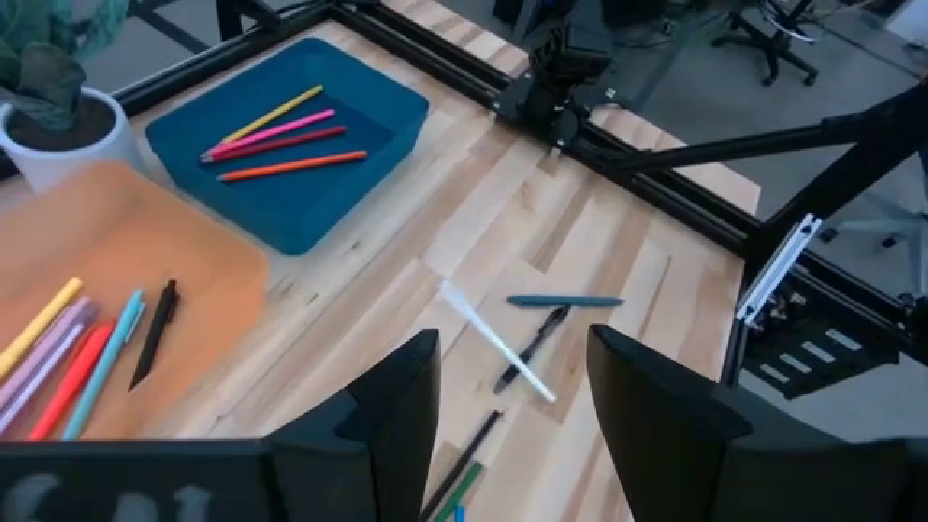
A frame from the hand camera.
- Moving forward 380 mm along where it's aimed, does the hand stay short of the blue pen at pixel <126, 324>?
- Nope.
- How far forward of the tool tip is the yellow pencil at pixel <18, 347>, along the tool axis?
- 225 mm.
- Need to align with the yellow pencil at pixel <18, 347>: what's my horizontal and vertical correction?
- Left by 366 mm and down by 130 mm.
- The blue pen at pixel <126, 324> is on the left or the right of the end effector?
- Left.
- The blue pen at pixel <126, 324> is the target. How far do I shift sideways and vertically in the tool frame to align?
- Left by 303 mm and down by 127 mm.
